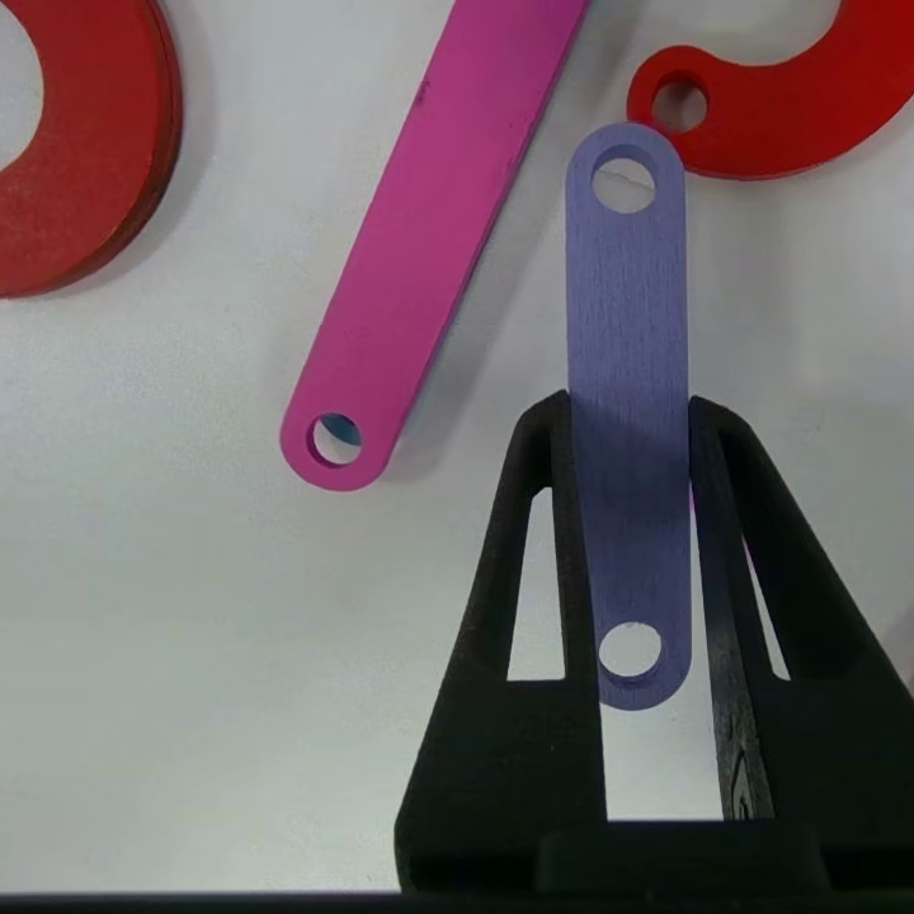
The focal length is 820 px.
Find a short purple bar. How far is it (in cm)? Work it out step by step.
Location: (627, 305)
Edges: (622, 123), (634, 710)
Size in the image = sqrt((634 - 622)^2 + (710 - 123)^2) = 587 px
Physical size ≈ 9.1 cm
Distance from the camera = focal length * physical size / size in the image = 820 * 9.1 / 587 = 12.7 cm
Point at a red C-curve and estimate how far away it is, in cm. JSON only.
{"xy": [805, 102], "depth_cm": 13.8}
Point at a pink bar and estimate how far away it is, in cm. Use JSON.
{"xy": [437, 229], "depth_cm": 13.7}
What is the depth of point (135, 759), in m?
0.163
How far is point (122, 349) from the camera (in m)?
0.151
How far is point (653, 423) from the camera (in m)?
0.126
